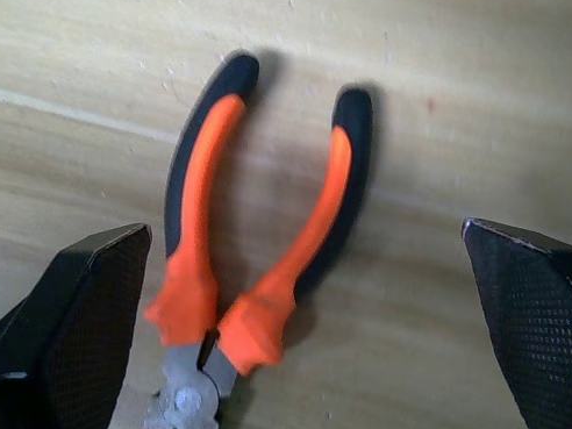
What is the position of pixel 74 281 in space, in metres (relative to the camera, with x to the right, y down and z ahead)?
(-0.031, 0.010, 0.067)

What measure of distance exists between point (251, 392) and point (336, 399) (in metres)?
0.027

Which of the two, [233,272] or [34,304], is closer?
[34,304]

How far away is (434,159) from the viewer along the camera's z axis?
155mm

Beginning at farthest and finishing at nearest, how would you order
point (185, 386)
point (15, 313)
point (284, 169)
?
point (284, 169) > point (185, 386) > point (15, 313)

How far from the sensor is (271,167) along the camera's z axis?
0.513ft

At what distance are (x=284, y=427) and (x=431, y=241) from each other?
2.99 inches

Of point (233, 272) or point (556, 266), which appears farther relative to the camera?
point (233, 272)

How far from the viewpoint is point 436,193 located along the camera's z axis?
154 millimetres

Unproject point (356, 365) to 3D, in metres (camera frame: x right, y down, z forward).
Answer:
(0.022, 0.048, 0.148)

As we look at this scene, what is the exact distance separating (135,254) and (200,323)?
0.157 feet

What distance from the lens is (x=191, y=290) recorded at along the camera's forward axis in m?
0.133

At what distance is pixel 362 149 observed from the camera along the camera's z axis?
0.140m

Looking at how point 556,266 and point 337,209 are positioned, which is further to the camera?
point 337,209

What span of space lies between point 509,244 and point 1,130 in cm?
16.7

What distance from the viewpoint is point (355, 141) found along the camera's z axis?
13.9 cm

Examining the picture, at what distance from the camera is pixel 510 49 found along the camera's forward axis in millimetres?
159

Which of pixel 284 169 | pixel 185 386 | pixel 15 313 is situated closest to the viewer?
pixel 15 313

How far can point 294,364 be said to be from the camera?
14.9 cm

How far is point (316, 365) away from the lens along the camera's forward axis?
149 mm

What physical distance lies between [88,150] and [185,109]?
37 mm

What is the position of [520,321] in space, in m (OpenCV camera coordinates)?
(0.040, 0.018, 0.081)

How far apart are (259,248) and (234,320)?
31mm
